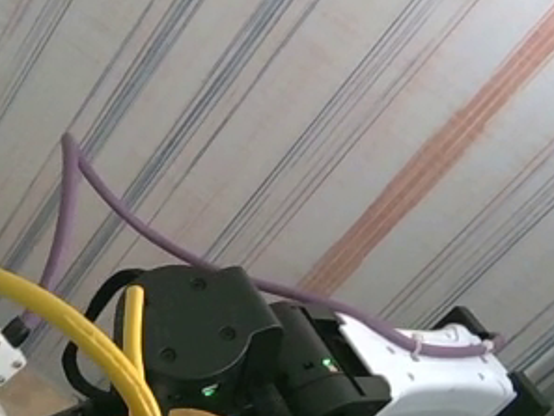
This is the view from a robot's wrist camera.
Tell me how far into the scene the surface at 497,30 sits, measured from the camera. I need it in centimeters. 73.1 centimeters or so.
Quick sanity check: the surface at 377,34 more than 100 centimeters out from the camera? No.
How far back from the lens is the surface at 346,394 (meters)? About 0.381 meters from the camera.
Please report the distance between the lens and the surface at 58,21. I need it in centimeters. Somewhere near 75.8 centimeters.
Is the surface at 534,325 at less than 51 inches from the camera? Yes.
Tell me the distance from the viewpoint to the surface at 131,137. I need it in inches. Its depth is about 31.4 inches.
